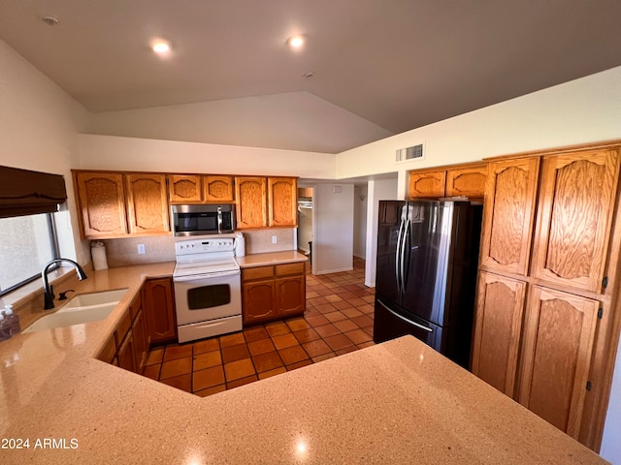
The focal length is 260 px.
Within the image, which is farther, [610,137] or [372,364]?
[610,137]

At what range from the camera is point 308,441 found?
78 cm

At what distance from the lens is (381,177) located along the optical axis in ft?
13.4

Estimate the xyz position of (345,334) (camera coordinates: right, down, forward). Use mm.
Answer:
(448, 1295, 3229)

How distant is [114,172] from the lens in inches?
107

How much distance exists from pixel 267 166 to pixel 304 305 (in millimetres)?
2034

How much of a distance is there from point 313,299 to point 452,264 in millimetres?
2616

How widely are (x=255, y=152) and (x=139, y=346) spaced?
2.57 meters

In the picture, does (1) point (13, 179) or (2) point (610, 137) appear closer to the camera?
(2) point (610, 137)

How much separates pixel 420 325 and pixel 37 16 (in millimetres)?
3333

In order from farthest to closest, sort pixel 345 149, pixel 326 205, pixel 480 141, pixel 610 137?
1. pixel 326 205
2. pixel 345 149
3. pixel 480 141
4. pixel 610 137

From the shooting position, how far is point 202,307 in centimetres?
296

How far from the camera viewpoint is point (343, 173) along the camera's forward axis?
3.95 meters

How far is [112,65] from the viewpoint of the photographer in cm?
200

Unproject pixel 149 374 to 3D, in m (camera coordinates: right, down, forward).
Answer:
(-1.56, 1.38, 2.49)

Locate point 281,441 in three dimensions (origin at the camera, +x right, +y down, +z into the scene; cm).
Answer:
(-9, 64, 78)

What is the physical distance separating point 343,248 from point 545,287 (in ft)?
13.6

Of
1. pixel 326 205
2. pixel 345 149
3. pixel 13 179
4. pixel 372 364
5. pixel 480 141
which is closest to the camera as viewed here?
pixel 372 364

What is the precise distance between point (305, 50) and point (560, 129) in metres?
2.05

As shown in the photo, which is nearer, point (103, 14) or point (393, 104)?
point (103, 14)

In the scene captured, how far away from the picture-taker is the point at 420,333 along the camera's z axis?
2287mm

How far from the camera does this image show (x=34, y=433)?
2.77 feet

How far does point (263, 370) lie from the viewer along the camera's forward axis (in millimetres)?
2572
